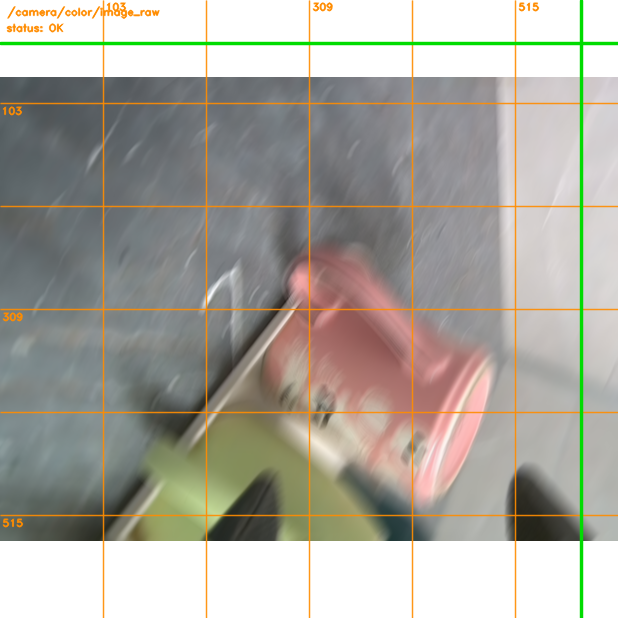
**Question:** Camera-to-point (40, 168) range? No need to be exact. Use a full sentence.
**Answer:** Point (40, 168) sits 15 centimeters from the camera.

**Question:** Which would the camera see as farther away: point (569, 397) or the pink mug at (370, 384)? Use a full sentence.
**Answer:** Between point (569, 397) and the pink mug at (370, 384), the object deeper in the scene is point (569, 397).

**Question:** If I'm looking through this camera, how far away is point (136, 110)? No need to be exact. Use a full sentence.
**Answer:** Seen from the camera, point (136, 110) lies at a depth of 16 centimeters.

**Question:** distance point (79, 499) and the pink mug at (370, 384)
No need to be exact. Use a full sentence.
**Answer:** The segment joining point (79, 499) and the pink mug at (370, 384) has a length of 14 centimeters.

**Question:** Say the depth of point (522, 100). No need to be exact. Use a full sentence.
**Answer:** From the viewpoint of this photo, point (522, 100) is 41 centimeters away.

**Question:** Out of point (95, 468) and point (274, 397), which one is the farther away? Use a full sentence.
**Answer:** Comparing point (95, 468) with point (274, 397), the object at greater depth is point (274, 397).

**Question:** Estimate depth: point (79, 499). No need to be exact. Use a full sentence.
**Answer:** Point (79, 499) lies at roughly 20 centimeters from the camera.

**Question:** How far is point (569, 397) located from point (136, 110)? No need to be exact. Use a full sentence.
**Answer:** The estimated distance from point (136, 110) to point (569, 397) is 97 centimeters.

